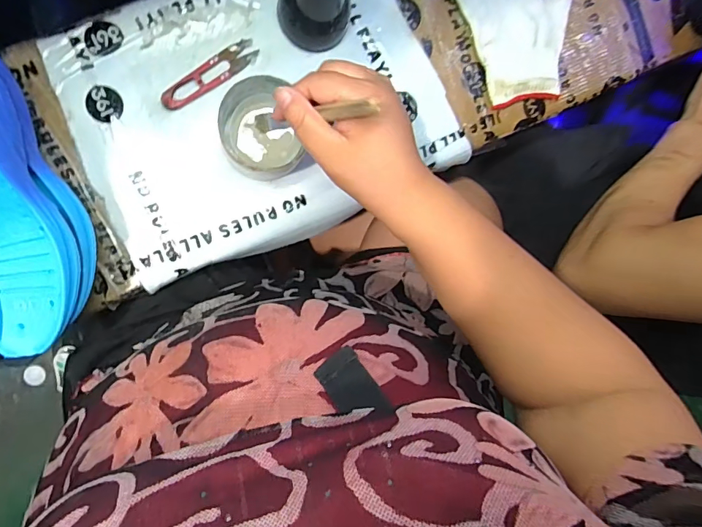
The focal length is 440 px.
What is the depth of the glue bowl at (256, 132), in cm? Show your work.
Edge pixels: (260, 75), (261, 180)
Physical span ~ 9.7 cm
Span in pixels = sqrt((261 - 260)**2 + (180 - 75)**2) = 105 px
Depth = focal length * physical span / span in pixels = 440 * 9.7 / 105 = 40.6 cm
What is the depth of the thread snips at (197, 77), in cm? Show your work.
Edge pixels: (161, 104), (252, 44)
Physical span ~ 10.3 cm
Span in pixels = sqrt((252 - 161)**2 + (104 - 44)**2) = 109 px
Depth = focal length * physical span / span in pixels = 440 * 10.3 / 109 = 41.6 cm
